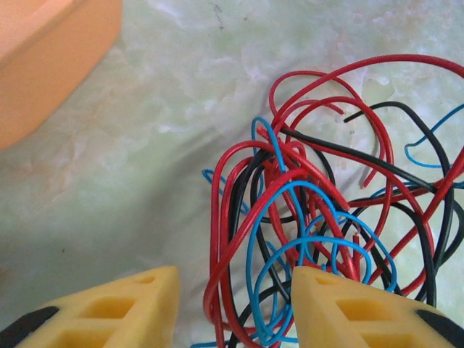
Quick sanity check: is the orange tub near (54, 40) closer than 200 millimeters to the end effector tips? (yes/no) yes
